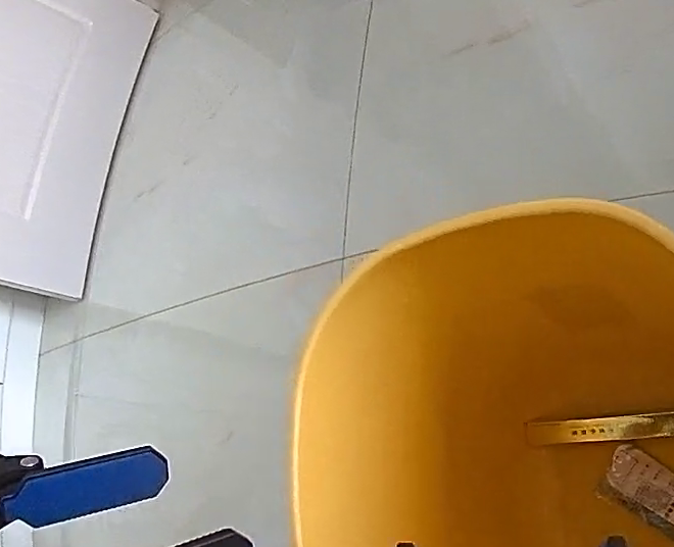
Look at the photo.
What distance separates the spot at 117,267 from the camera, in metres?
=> 1.284 m
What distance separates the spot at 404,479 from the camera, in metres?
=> 0.348 m
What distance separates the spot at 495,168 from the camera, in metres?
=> 0.723 m
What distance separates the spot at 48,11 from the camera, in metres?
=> 1.353 m
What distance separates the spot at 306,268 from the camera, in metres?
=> 0.882 m
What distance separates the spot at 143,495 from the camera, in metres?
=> 0.200 m
